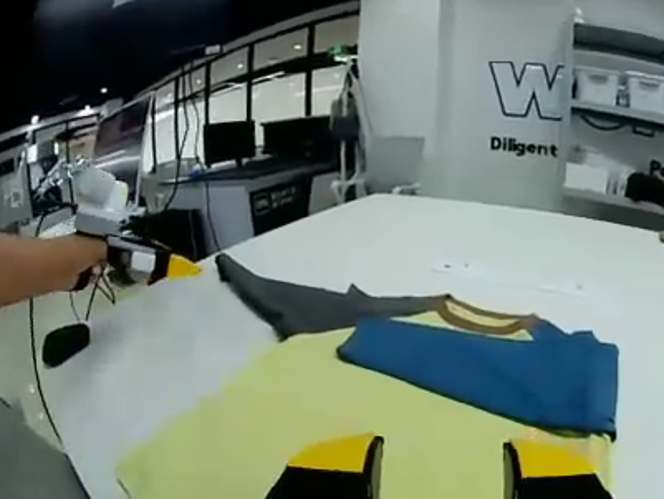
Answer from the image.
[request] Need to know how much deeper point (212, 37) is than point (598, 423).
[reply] 3.963 meters
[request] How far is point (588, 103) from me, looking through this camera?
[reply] 1.451 meters
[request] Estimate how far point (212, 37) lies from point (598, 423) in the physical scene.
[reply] 5.468 meters
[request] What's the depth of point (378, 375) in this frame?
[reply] 0.322 meters
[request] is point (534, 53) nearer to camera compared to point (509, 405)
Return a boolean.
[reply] false
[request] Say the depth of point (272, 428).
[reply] 0.270 meters
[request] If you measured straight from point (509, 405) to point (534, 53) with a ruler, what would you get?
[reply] 2.728 meters
